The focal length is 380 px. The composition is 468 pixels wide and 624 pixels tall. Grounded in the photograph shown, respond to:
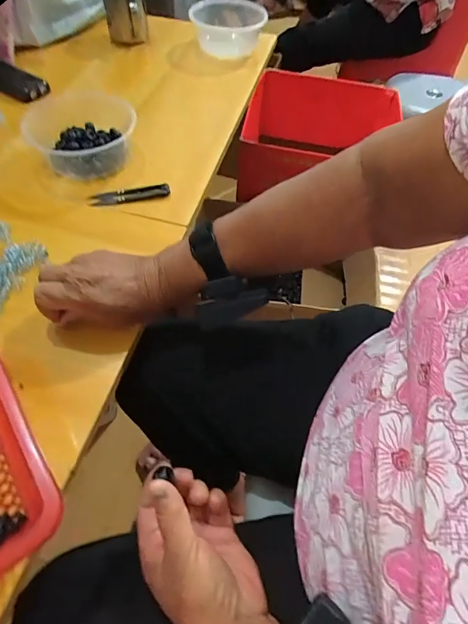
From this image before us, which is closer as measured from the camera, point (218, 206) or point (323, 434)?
point (323, 434)

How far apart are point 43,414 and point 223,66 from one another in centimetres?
67.6

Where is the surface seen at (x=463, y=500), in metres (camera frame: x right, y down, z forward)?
(0.102, 0.083, 0.168)

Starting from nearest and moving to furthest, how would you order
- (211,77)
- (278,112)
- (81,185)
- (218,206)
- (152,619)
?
(152,619)
(81,185)
(211,77)
(218,206)
(278,112)

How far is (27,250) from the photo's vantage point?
1.395 ft

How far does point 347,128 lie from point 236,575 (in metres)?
1.123

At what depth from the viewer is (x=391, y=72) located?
1264mm

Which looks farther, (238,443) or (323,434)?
(238,443)

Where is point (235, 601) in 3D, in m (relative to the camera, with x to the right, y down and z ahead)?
(0.001, 0.196, 0.258)

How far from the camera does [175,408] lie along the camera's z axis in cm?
40.4

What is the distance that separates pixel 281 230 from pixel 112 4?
2.078ft

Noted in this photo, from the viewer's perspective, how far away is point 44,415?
343 mm

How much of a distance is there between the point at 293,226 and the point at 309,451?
192 millimetres

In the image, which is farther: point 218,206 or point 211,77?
point 218,206

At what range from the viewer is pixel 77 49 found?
0.709 meters

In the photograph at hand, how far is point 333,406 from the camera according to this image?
1.021 ft

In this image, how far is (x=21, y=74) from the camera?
63.3 centimetres

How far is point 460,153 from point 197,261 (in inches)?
8.50

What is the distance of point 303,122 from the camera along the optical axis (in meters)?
1.061

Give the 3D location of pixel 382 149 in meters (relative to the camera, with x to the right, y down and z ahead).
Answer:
(0.109, -0.120, 0.281)

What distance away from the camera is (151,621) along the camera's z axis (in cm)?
28.8

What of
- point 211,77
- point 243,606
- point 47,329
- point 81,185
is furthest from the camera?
point 211,77

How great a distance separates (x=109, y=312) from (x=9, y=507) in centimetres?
17.3
